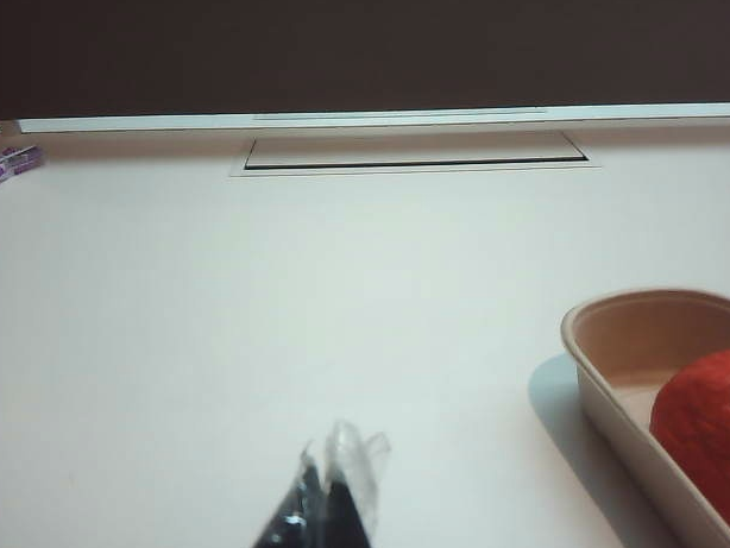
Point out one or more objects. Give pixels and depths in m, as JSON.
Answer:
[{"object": "lunchbox", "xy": [602, 388], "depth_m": 0.241}, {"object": "orange", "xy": [702, 424], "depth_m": 0.216}]

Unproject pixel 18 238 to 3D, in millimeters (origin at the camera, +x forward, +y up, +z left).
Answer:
(471, 31, 298)

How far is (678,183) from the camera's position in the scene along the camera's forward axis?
1.740ft

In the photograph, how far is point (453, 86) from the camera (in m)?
0.66

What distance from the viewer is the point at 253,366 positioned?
0.33m

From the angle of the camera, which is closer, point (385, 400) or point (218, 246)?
point (385, 400)

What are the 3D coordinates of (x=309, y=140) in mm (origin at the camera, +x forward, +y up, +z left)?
(662, 163, 68)

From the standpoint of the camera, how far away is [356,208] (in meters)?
0.50

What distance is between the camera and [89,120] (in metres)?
0.69

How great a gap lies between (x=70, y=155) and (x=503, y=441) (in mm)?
593

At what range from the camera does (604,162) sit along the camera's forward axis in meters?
0.58

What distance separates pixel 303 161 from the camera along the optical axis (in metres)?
0.61

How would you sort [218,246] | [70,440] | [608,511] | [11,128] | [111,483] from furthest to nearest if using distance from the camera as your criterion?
[11,128] > [218,246] > [70,440] > [111,483] > [608,511]

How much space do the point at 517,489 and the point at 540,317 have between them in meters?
0.14

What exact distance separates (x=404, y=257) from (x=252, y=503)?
231 mm

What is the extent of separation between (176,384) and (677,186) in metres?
0.49

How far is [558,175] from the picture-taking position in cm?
55.4

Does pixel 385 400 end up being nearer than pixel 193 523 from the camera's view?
No
